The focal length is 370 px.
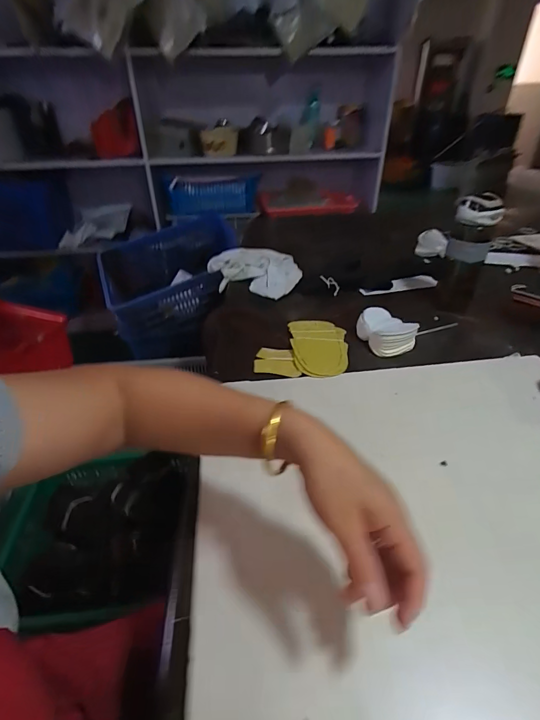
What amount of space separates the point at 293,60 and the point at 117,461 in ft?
6.50

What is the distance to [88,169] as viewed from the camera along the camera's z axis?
2.05 m

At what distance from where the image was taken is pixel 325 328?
2.372 feet

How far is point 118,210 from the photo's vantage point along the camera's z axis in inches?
89.41

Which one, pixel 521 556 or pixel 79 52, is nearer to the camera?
pixel 521 556

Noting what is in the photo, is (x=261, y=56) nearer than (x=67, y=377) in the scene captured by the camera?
No

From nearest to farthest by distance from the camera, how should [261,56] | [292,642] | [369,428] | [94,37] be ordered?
[292,642], [369,428], [94,37], [261,56]

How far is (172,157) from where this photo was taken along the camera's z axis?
1.79m

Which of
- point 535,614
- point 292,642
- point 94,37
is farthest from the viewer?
point 94,37

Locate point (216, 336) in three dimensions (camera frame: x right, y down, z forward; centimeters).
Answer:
(-11.4, -4.9, 77.9)

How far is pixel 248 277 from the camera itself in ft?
3.15

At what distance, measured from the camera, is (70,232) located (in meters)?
2.06

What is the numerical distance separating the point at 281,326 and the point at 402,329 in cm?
23.0

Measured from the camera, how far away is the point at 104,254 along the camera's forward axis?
1.97 meters

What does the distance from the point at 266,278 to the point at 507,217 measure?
51.08 inches

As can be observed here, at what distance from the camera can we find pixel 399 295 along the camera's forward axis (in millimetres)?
887

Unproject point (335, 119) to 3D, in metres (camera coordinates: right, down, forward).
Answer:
(0.360, -1.324, 2.022)

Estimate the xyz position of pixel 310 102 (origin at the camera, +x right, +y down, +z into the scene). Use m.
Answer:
(0.236, -1.511, 2.154)

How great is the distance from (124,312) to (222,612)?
150.4 cm

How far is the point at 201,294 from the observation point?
1588mm

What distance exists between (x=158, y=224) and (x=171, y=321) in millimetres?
892

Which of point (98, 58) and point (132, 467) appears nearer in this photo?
point (132, 467)

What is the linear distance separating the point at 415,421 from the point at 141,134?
196.3 cm
